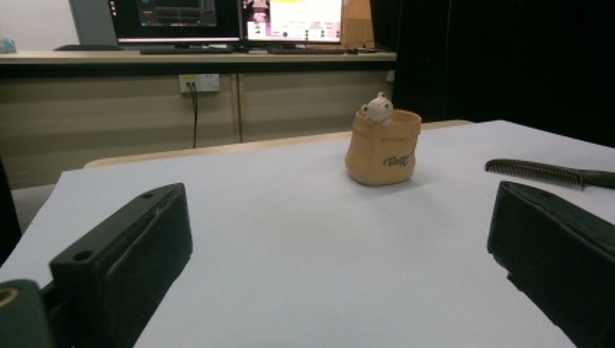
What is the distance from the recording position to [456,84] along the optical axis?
1.27 metres

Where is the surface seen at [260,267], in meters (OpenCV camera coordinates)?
(-0.037, 0.072, 0.244)

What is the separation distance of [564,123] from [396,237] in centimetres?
102.7

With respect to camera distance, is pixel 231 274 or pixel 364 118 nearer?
pixel 231 274

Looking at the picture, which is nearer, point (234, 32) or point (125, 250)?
point (125, 250)

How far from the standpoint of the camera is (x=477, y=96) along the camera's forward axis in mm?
1202

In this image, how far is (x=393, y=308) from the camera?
21.1cm

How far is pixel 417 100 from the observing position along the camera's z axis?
140.6 cm

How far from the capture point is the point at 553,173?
1.322 feet

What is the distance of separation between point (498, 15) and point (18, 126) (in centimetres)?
183.4

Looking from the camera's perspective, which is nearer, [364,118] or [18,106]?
[364,118]

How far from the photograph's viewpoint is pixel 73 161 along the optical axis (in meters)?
1.34

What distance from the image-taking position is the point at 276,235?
282 mm

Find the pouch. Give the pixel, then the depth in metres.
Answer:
(382, 148), 0.355 metres

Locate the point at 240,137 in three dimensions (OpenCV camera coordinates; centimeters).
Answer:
(-34.1, -18.8, 158.3)

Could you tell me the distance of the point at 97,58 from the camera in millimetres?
1206

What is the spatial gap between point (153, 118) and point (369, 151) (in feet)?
4.26

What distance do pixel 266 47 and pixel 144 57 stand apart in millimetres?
733
